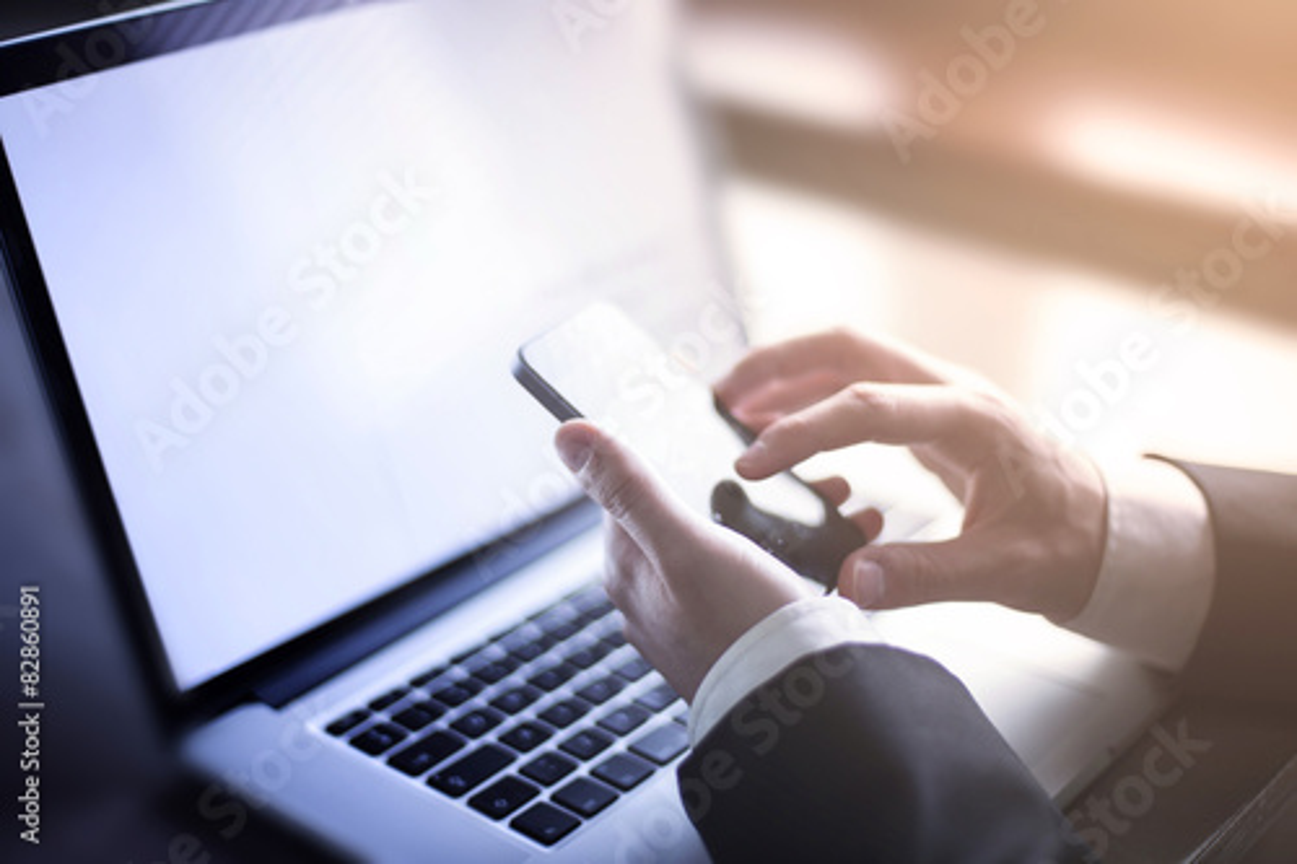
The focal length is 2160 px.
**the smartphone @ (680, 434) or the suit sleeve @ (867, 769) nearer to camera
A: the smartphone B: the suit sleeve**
B

